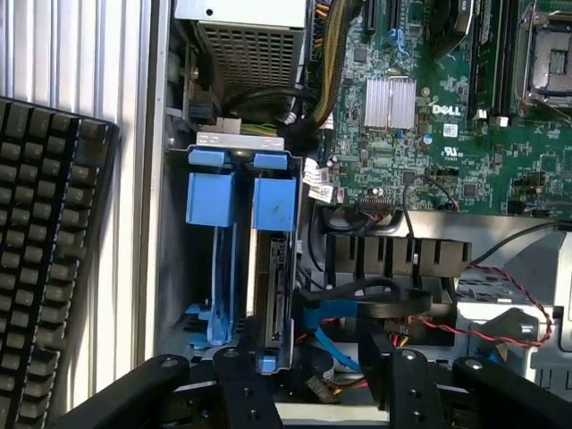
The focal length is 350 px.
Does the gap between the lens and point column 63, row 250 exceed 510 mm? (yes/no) No.
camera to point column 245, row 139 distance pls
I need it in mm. 179 mm.
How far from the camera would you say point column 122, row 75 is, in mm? 333 mm.
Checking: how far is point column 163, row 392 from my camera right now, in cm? 8.9 cm.
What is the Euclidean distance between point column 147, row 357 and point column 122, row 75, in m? 0.277 m.
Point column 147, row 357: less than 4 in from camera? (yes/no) No.
